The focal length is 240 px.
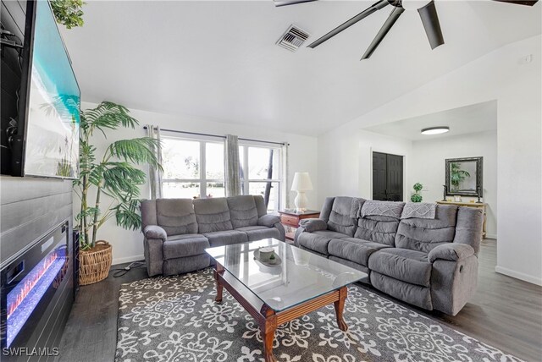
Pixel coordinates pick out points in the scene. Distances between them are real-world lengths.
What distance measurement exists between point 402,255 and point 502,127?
240cm

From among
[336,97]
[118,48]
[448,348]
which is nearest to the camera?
[448,348]

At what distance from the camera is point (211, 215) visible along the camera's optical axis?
12.6 feet

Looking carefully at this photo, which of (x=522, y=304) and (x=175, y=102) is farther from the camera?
(x=175, y=102)

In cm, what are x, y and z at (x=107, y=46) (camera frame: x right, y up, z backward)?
(-164, 135, -238)

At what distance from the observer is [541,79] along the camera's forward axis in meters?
2.86

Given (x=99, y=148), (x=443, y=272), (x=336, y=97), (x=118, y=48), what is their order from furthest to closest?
1. (x=336, y=97)
2. (x=99, y=148)
3. (x=118, y=48)
4. (x=443, y=272)

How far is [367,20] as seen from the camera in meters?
2.54

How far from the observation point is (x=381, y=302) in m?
2.36

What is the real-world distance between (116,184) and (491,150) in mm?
6879

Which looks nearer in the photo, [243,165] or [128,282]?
[128,282]

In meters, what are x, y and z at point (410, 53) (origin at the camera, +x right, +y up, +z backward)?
(1.83, 1.68, -3.13)

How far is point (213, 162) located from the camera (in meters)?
4.45

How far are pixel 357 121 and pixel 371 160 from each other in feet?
2.98

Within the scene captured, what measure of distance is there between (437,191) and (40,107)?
7.01m

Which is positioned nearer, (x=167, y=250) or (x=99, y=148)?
(x=167, y=250)

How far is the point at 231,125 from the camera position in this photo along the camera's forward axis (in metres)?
4.55

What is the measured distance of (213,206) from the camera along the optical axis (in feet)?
12.9

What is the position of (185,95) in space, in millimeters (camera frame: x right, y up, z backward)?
(-1235, 1235, -3451)

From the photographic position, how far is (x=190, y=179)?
13.9 feet

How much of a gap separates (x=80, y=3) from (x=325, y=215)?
354cm

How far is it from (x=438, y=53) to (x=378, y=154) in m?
2.52

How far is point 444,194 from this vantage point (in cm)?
568
